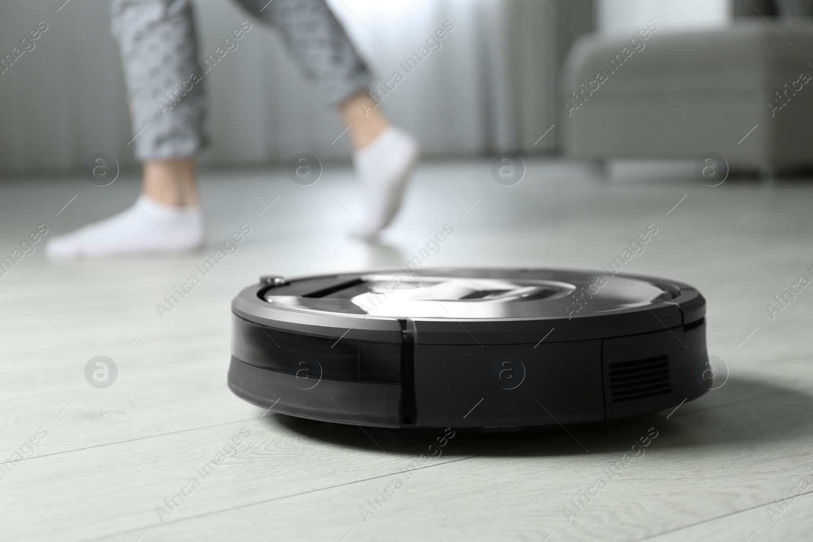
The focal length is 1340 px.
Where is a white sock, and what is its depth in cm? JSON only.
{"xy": [133, 233], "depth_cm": 203.8}
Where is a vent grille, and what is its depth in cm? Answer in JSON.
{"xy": [639, 379], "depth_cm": 94.3}
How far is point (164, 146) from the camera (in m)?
2.026
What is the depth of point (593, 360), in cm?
92.5
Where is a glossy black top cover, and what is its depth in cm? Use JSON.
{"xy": [469, 304], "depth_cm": 98.4}
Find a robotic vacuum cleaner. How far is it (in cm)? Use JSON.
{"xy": [469, 346], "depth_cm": 91.2}
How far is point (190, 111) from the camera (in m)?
2.059
